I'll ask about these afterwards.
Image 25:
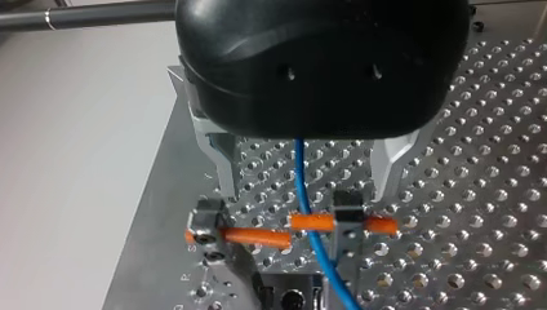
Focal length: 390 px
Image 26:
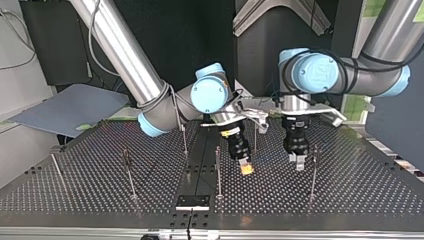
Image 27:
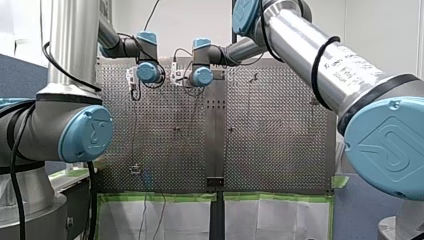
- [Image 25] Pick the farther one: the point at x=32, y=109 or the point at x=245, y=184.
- the point at x=32, y=109
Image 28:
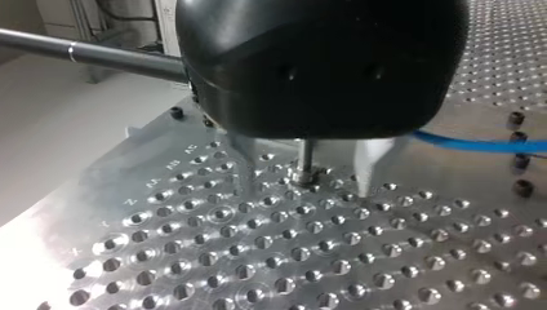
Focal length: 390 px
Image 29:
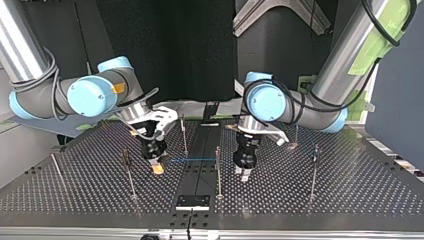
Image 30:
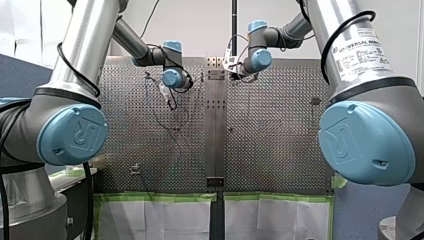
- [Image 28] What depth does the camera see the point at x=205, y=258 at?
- 7.5 inches
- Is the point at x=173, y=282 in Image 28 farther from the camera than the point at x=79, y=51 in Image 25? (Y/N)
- N
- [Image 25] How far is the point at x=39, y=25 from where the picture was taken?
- 22.8 inches
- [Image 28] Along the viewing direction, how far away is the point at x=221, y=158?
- 10.3 inches
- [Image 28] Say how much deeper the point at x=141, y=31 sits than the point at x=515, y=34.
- 66.8 inches
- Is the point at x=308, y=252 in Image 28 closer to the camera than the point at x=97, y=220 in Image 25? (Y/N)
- Y
